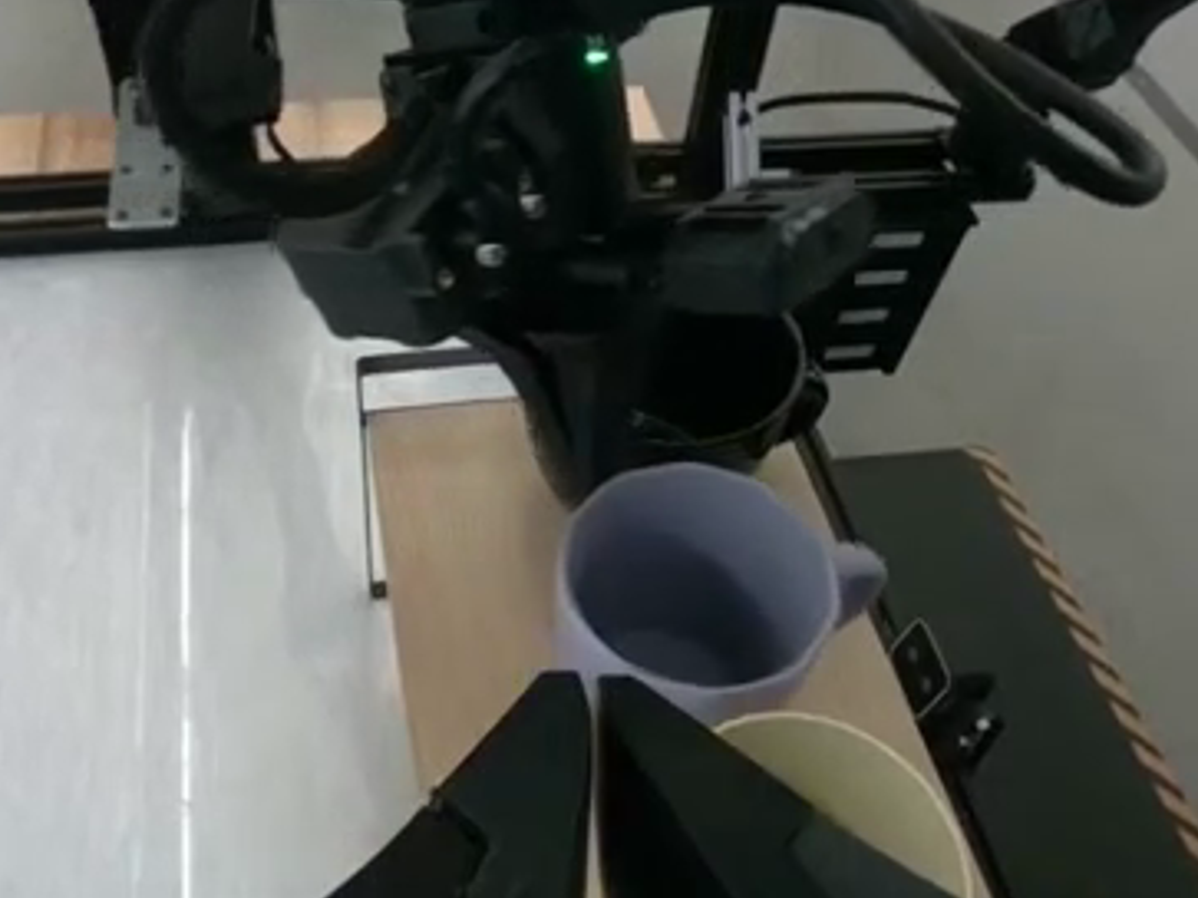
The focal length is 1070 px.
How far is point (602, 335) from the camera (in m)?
0.306
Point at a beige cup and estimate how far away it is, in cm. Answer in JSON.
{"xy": [856, 780], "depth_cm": 28.9}
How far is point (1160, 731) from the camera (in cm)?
142.7
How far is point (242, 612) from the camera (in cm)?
60.3
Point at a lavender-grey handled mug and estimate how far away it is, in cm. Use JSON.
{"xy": [707, 586], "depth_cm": 37.3}
